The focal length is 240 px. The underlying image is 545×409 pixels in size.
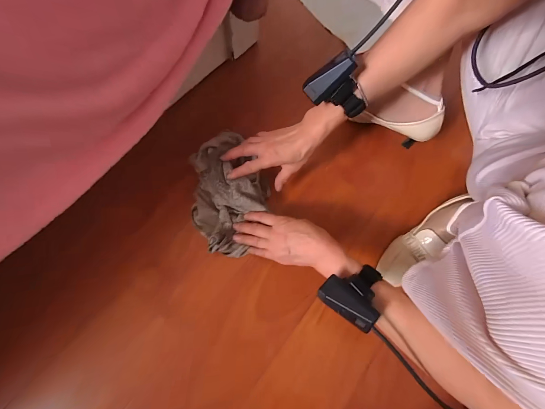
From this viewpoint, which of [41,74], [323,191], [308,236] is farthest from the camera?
[323,191]

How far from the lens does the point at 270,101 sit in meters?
0.583

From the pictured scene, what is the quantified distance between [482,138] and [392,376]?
0.390 meters

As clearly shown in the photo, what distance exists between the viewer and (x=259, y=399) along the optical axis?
1.223 feet

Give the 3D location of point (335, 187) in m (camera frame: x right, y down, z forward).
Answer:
(0.127, -0.035, 0.489)

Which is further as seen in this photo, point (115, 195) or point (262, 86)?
point (262, 86)

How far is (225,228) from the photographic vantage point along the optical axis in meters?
0.437

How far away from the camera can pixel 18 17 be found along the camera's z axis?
0.187 meters

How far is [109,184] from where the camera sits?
417 millimetres

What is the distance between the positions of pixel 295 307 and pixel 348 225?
179 mm

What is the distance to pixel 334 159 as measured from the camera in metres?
0.499

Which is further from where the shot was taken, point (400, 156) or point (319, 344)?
point (400, 156)

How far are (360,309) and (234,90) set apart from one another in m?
0.508

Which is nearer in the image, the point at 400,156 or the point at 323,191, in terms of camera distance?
the point at 323,191

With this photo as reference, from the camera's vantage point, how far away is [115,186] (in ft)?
1.381

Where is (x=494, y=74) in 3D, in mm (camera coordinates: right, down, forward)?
(314, -184, 342)

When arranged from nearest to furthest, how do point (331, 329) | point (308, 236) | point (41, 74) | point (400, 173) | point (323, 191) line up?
point (41, 74) < point (308, 236) < point (331, 329) < point (323, 191) < point (400, 173)

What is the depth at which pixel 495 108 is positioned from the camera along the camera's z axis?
33.1 centimetres

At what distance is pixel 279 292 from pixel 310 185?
0.691 feet

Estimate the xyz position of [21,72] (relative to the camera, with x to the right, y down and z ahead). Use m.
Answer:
(-0.213, -0.112, 0.205)

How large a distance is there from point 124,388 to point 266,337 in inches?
8.93

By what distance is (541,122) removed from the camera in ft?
0.912

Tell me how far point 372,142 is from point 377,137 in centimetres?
2.2
